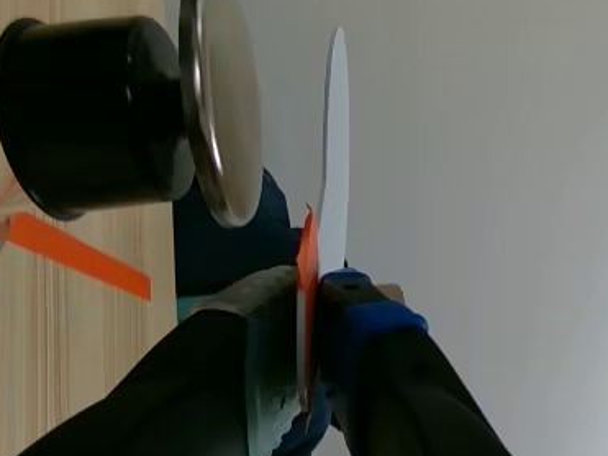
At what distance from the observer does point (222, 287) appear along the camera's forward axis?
63.5 cm

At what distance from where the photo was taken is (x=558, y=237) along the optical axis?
1112mm

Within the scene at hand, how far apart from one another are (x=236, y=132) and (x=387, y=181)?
3.170 ft

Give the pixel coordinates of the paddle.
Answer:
[335, 133]

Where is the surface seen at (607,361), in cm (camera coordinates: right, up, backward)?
(62.0, -27.2, -123.8)

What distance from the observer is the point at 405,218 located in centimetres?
112.2

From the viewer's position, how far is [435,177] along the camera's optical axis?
1.081 m

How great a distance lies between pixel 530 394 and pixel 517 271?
315 mm

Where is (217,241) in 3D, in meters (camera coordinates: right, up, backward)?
(-0.081, -0.014, -0.629)

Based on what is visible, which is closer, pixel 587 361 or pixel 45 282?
pixel 45 282

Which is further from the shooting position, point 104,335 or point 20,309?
point 104,335

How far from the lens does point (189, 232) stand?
626 mm

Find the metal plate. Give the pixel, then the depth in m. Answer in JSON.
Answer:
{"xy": [220, 99], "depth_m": 0.127}

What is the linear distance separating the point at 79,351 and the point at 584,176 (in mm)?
917

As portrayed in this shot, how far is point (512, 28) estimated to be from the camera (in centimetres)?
95.7

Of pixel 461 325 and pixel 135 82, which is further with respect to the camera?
pixel 461 325

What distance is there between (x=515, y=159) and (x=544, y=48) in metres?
0.183

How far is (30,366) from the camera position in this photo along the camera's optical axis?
1.101 feet

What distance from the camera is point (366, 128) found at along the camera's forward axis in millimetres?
1049
